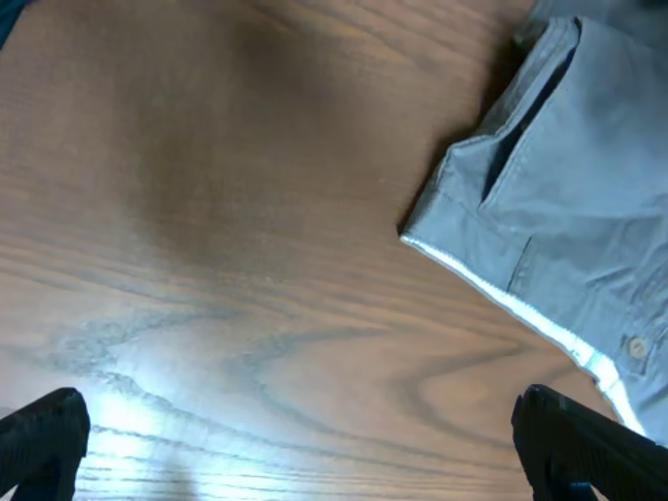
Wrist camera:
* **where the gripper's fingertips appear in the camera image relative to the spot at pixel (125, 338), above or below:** below
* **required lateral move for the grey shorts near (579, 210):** right
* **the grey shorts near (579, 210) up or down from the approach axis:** down
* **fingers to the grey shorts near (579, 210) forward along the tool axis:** 24.7 cm
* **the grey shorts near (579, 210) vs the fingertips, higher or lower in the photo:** higher
